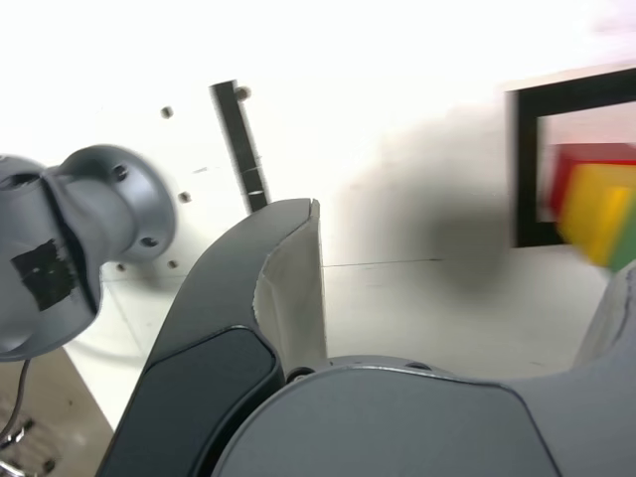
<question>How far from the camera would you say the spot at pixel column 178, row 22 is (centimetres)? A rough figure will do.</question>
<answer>26 centimeters</answer>
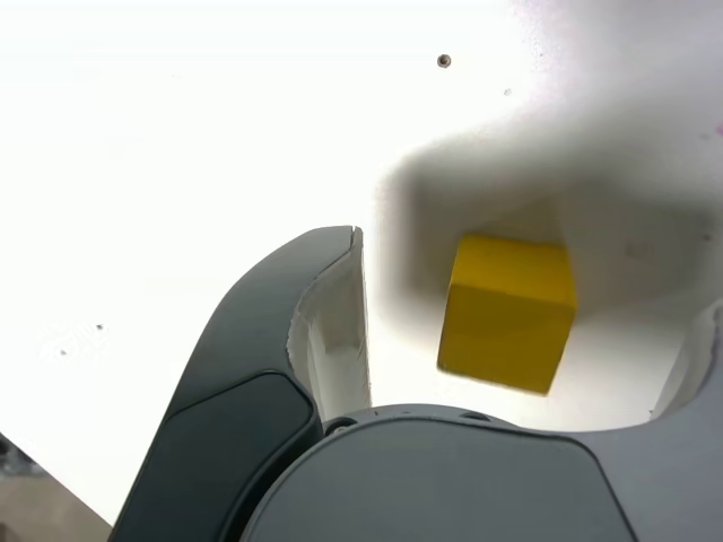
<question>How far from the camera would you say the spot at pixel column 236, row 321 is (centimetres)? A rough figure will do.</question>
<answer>9 centimeters</answer>
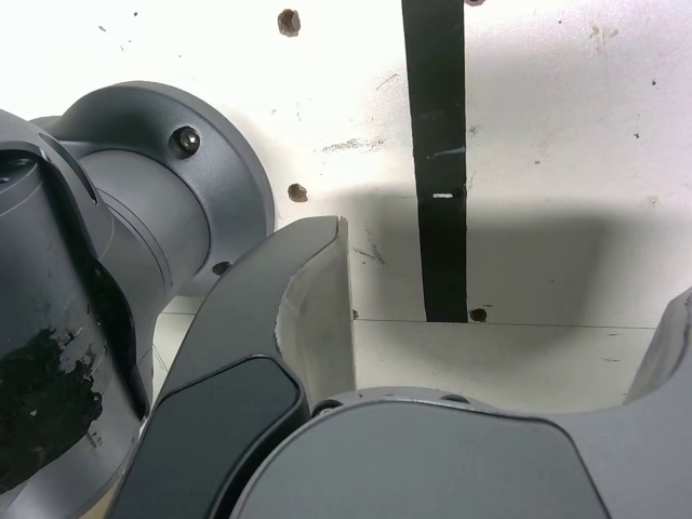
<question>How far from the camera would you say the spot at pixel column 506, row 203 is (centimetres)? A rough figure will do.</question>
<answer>17 centimeters</answer>
